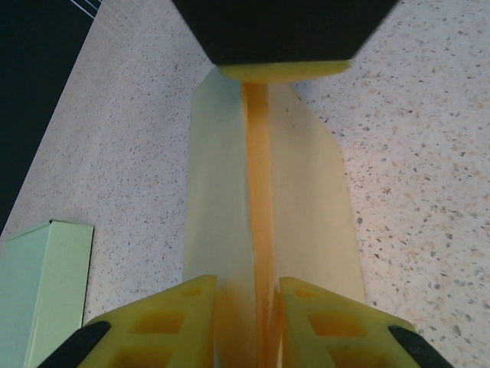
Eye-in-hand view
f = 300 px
Ignoring sideways offset, the green slab located at (44, 260) is ahead of the fingertips along the approach axis by 14.7 cm.
To grasp the green slab located at (44, 260), the jaws have to slide left.
